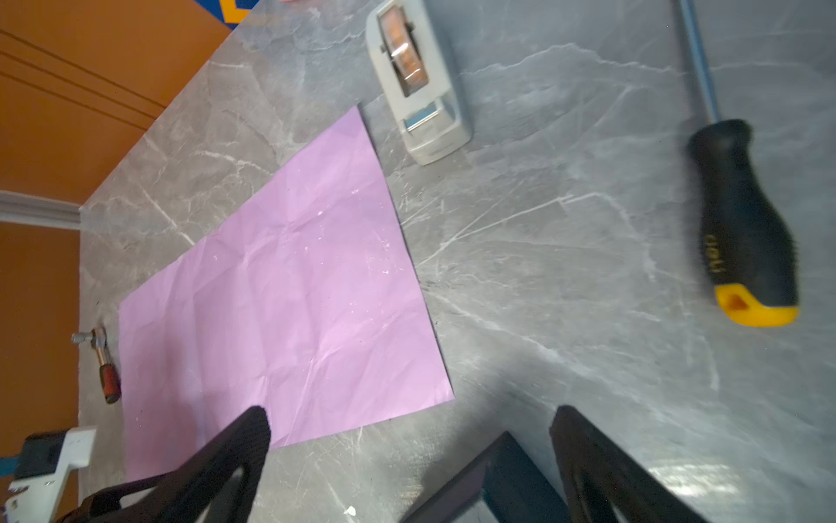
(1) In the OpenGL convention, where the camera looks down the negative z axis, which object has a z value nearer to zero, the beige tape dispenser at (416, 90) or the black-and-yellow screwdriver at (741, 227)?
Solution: the black-and-yellow screwdriver
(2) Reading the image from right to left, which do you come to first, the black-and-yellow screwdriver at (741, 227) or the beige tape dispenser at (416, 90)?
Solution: the black-and-yellow screwdriver
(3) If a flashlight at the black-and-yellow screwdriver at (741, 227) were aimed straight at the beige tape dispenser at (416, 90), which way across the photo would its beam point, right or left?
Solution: left
